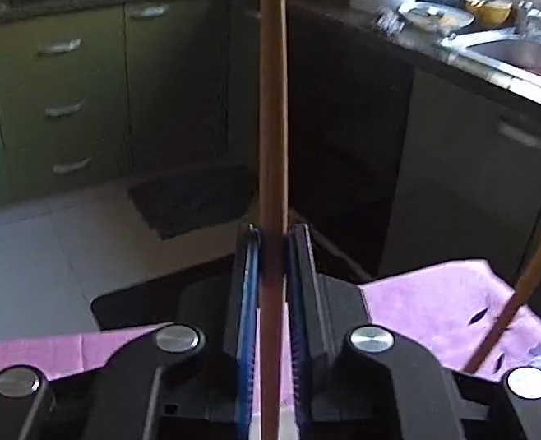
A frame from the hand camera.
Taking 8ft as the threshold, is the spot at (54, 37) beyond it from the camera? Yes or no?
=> No
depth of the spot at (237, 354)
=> The depth is 0.3ft.
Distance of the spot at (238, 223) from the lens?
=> Around 5.9ft.
